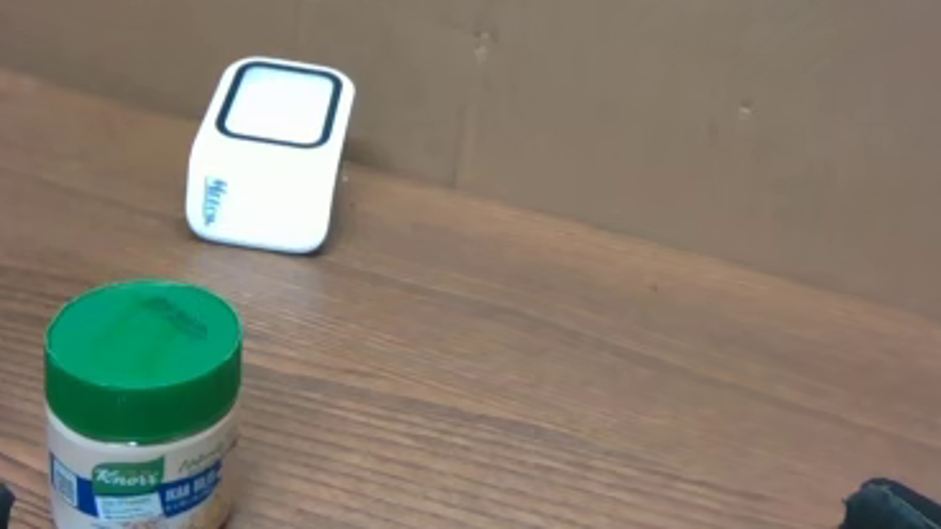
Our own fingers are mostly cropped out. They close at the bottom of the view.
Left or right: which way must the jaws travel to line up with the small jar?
left
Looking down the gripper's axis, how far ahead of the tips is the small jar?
5.9 inches
